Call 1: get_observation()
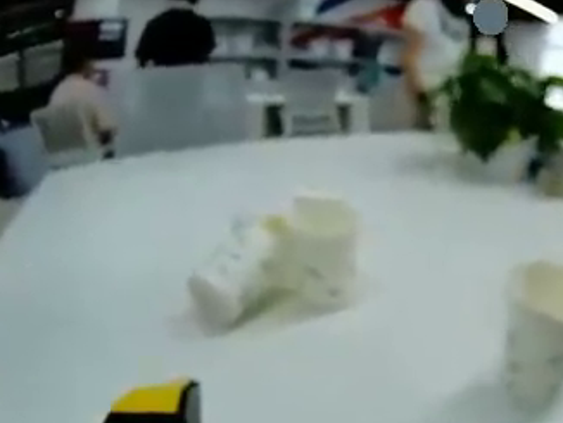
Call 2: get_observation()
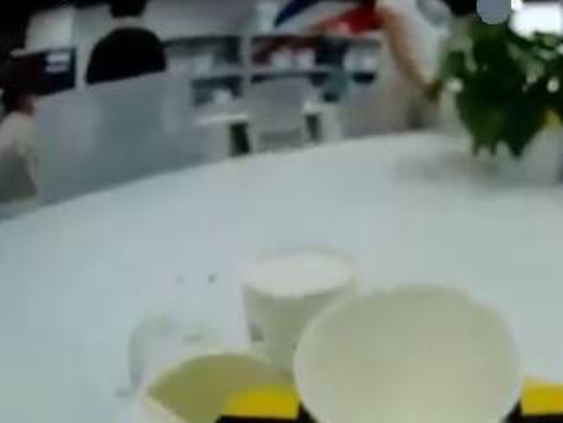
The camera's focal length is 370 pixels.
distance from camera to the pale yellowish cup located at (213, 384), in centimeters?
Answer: ~12.7 cm
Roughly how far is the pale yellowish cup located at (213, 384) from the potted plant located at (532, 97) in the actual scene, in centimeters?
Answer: ~57.0 cm
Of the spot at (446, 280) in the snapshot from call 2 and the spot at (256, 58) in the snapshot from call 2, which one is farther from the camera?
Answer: The spot at (256, 58) in the snapshot from call 2
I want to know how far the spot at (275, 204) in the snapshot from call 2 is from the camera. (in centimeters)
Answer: ~54.6 cm
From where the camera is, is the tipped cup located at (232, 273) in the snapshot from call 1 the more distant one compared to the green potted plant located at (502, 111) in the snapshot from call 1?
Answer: No
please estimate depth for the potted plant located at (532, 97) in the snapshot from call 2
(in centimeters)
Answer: ~44.9 cm
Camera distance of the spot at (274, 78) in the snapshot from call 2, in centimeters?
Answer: ~511.7 cm
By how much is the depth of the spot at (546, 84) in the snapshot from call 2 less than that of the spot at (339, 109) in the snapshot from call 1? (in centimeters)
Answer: 268.7 cm
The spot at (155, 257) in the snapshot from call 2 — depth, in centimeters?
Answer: ~40.7 cm
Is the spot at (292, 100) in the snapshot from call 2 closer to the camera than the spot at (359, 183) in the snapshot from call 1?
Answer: No
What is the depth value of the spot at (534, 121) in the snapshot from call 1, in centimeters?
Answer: ~63.6 cm
